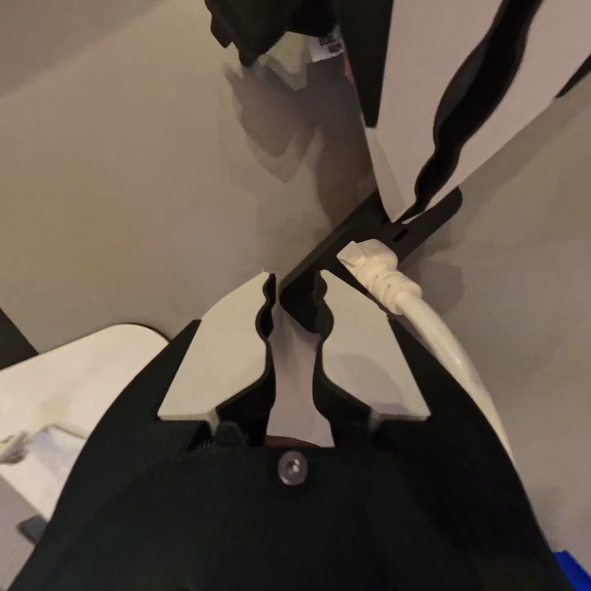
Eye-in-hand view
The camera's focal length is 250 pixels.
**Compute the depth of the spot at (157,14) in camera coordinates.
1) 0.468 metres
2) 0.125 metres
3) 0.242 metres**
2

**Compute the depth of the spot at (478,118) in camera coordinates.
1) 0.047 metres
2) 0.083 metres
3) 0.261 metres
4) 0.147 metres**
2

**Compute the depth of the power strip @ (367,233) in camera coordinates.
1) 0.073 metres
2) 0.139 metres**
2

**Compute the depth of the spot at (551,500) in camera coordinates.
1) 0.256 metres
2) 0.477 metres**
1

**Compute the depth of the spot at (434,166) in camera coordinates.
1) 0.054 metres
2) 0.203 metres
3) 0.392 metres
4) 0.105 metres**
4

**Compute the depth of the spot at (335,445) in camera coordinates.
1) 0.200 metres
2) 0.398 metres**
1

